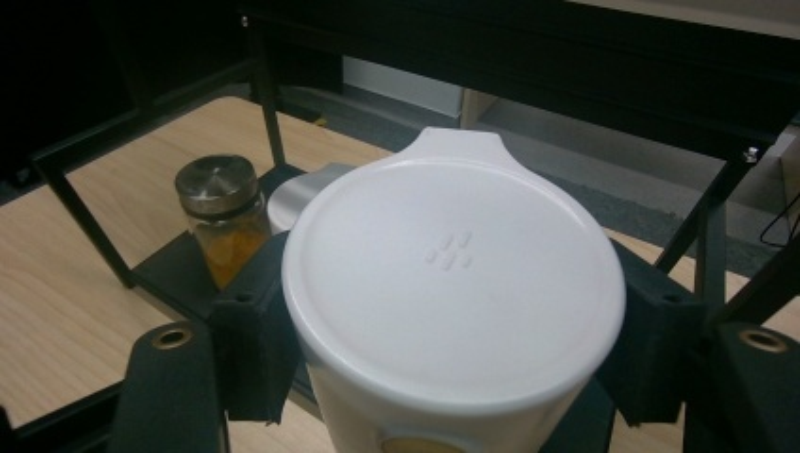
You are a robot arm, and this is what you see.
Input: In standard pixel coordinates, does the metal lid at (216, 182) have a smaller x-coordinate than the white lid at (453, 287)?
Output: Yes.
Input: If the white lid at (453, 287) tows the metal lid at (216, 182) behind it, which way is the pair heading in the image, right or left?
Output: Right.
